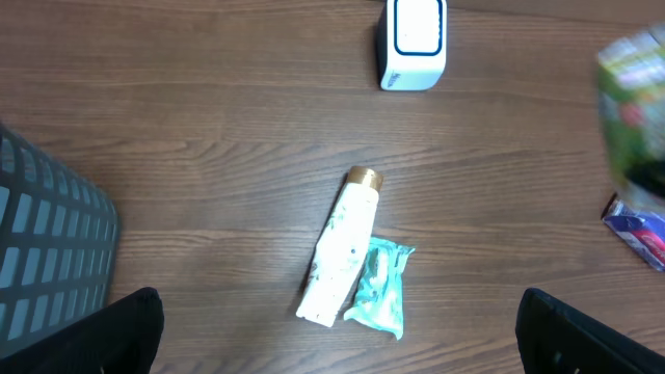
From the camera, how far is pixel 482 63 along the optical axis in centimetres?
56.8

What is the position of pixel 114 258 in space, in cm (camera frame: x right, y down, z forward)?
(-27.2, 8.7, 41.4)

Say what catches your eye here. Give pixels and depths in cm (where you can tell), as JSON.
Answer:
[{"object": "purple packet", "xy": [639, 229], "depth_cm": 49.9}, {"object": "mesh basket", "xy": [47, 249]}, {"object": "scanner", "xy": [413, 42], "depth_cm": 47.6}]

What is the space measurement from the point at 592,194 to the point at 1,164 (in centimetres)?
71.9

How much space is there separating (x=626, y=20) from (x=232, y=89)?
2.432ft

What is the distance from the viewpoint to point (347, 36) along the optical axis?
53.8cm

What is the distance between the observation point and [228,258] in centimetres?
44.4

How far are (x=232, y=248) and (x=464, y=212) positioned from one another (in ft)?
1.119

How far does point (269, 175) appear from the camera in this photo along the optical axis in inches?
18.69

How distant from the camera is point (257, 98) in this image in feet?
1.623

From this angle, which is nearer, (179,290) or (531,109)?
(179,290)

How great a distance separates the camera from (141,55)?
0.481m

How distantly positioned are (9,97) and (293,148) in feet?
1.242

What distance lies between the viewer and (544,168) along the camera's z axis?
54.5 cm

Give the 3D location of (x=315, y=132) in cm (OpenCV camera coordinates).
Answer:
(-2.9, -8.1, 49.7)

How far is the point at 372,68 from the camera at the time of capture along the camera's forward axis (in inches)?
21.02

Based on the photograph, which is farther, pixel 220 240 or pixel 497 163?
pixel 497 163

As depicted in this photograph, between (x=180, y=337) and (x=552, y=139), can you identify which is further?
(x=552, y=139)
